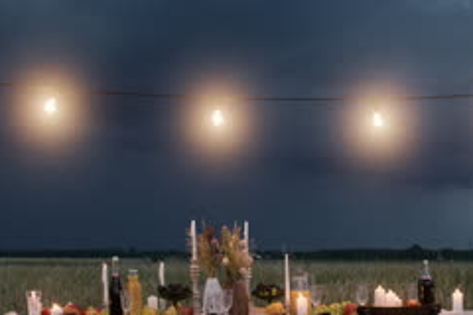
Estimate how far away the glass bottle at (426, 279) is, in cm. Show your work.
Endpoints: (424, 259), (426, 305)
True size ≈ 25.0 cm
Apparent size = √((426 − 424)² + (305 − 259)²) = 46 px
Focal length ≈ 750 px
Distance = focal length × true size / apparent size = 750 × 25.0 / 46 = 407.6 cm
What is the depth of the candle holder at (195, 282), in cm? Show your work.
Endpoints: (193, 258), (196, 314)
True size ≈ 30.1 cm
Apparent size = √((196 − 193)² + (314 − 258)²) = 56 px
Distance = focal length × true size / apparent size = 750 × 30.1 / 56 = 403.1 cm
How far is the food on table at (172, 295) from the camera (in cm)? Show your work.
Endpoints: (158, 296), (191, 291)
True size ≈ 17.5 cm
Apparent size = √((191 − 158)² + (296 − 291)²) = 33 px
Distance = focal length × true size / apparent size = 750 × 17.5 / 33 = 397.7 cm
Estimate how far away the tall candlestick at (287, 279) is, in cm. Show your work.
Endpoints: (286, 252), (288, 314)
True size ≈ 34.3 cm
Apparent size = √((288 − 286)² + (314 − 252)²) = 62 px
Distance = focal length × true size / apparent size = 750 × 34.3 / 62 = 414.9 cm
